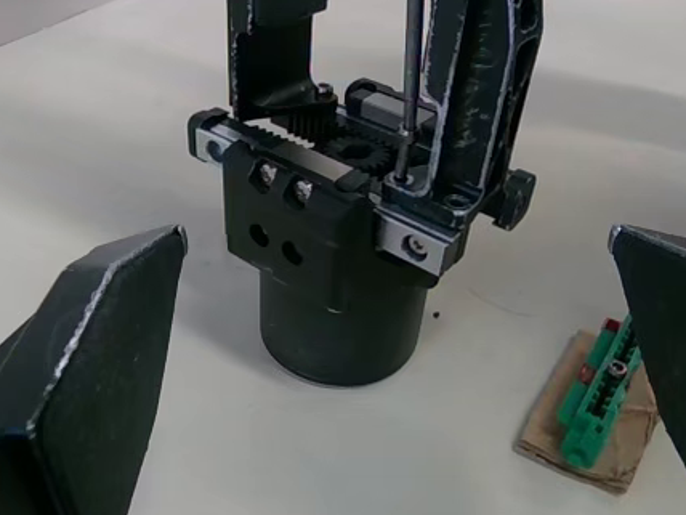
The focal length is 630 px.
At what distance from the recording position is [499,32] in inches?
4.27

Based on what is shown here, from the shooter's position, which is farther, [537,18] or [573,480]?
[573,480]

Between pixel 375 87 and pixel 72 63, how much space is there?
0.223 meters

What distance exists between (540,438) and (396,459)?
38mm

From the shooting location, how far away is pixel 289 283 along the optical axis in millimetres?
149

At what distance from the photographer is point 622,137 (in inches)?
12.18

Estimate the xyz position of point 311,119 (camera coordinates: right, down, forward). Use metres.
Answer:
(-0.009, -0.038, 0.170)

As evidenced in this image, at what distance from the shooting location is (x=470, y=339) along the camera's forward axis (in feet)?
0.647

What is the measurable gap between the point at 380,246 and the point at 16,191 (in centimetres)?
16.6

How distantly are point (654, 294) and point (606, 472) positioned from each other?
0.086 m

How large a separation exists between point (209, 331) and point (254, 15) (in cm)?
9.4

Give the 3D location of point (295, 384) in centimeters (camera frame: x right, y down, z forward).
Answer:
(-1.3, 3.5, 17.9)

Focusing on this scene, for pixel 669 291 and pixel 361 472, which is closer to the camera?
pixel 669 291

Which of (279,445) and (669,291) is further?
(279,445)

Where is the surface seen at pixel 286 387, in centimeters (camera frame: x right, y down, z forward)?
(-1.6, 3.5, 17.8)

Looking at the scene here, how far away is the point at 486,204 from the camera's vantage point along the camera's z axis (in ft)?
0.456

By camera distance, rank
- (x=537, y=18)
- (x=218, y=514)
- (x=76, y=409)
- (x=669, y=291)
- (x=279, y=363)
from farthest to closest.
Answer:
(x=279, y=363) → (x=218, y=514) → (x=537, y=18) → (x=669, y=291) → (x=76, y=409)

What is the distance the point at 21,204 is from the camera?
0.762 feet

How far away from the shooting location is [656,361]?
9.1 cm

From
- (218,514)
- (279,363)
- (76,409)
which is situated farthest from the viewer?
(279,363)

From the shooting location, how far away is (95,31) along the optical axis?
36.5cm

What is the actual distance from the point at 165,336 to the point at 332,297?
5.4 centimetres

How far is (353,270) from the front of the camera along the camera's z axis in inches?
5.52
